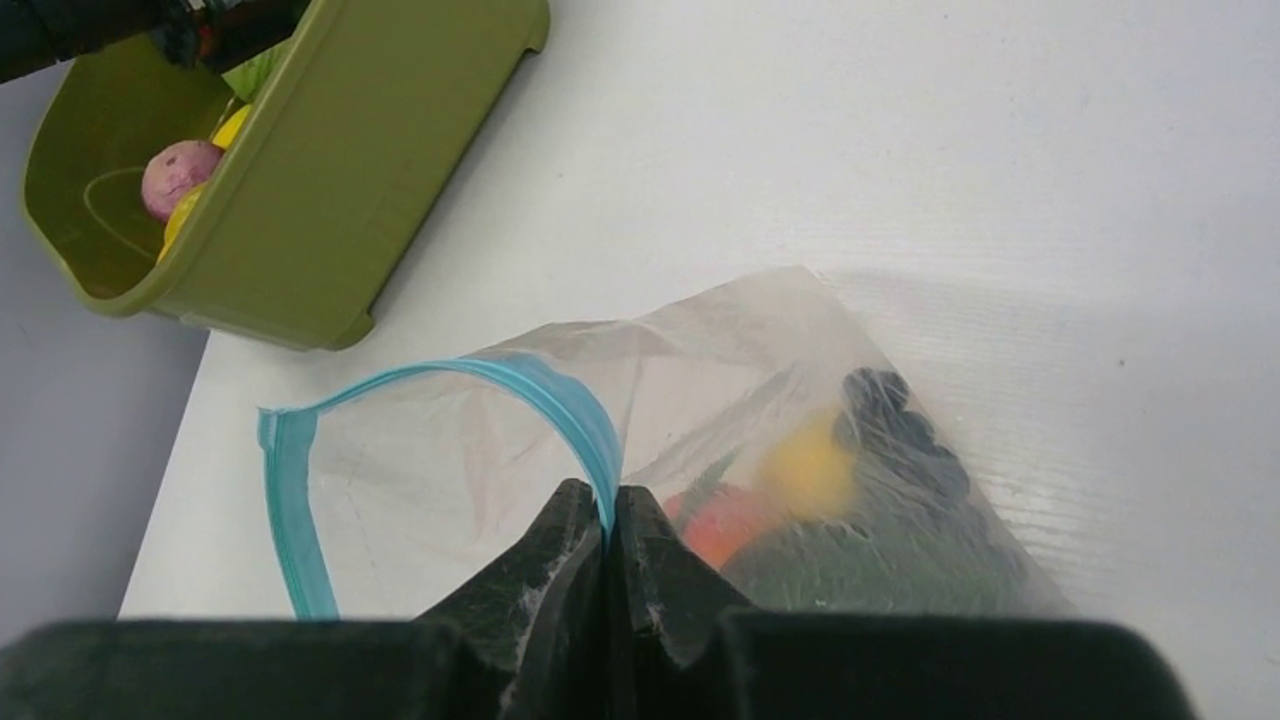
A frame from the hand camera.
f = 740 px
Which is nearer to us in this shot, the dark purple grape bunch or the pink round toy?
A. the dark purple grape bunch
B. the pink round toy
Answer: A. the dark purple grape bunch
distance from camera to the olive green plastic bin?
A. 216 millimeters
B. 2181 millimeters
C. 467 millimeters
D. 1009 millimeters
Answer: C. 467 millimeters
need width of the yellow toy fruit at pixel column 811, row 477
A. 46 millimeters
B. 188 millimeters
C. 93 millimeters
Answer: A. 46 millimeters
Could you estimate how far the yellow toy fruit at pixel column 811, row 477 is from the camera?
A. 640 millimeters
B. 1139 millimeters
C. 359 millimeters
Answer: C. 359 millimeters
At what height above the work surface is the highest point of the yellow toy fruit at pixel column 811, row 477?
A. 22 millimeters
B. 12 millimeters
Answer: A. 22 millimeters
